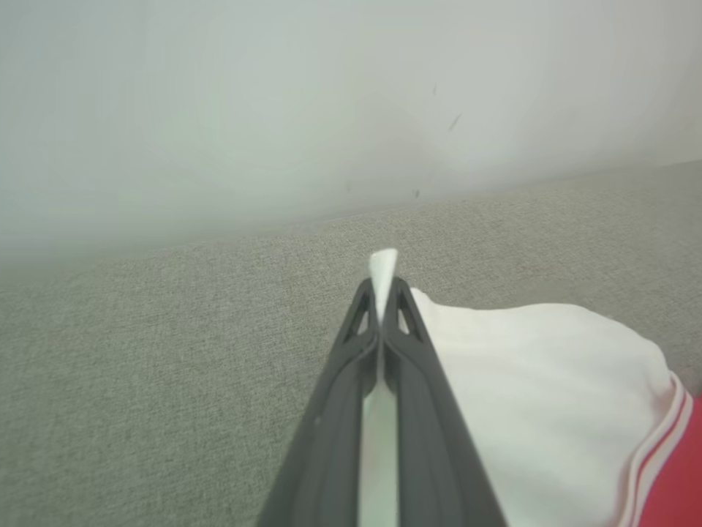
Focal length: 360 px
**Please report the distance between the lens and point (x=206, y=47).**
approximately 11.3 in

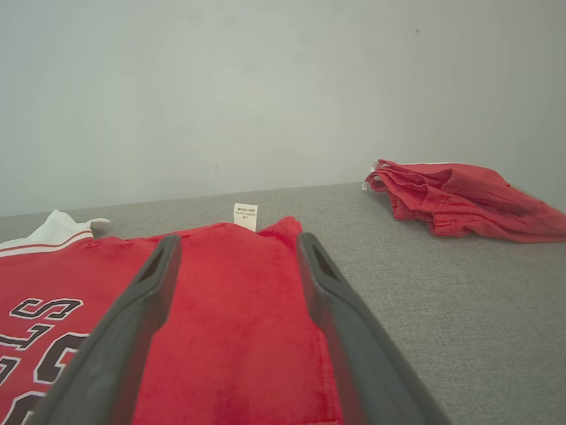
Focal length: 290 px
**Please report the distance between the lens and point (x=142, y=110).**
approximately 22.4 in

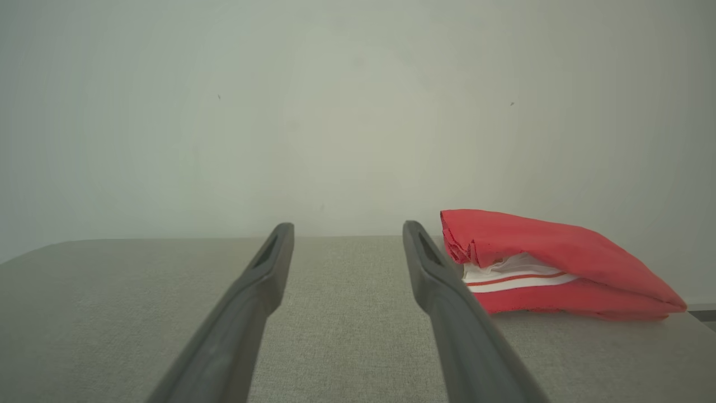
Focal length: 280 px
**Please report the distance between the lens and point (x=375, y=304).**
approximately 11.9 in

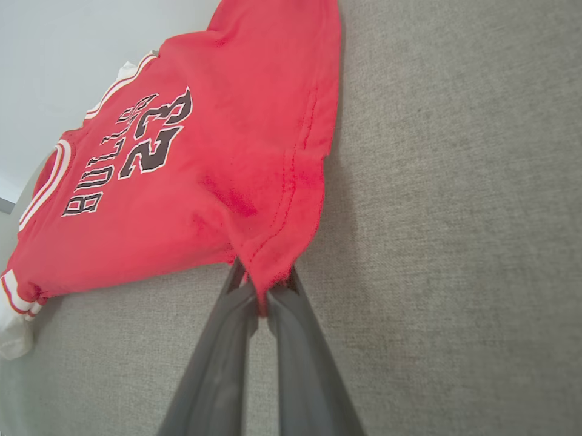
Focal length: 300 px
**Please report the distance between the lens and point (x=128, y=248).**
approximately 6.9 in

